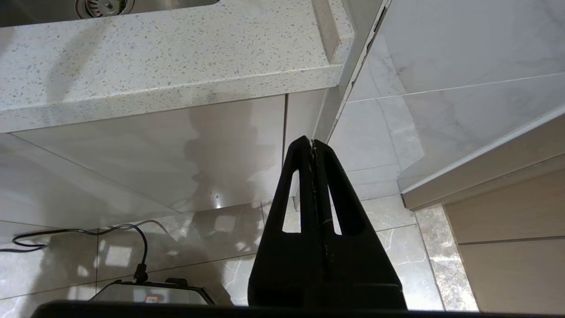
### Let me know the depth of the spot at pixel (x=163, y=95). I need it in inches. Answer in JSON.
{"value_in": 11.0}

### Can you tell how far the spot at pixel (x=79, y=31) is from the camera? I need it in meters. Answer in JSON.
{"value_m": 0.290}

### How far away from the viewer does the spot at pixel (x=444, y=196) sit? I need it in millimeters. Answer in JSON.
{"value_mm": 919}

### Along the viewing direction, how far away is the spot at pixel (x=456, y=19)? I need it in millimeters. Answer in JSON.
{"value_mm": 247}

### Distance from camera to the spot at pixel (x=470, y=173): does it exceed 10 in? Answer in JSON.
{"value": true}

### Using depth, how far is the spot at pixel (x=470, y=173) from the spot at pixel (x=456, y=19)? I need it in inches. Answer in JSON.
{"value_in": 26.6}

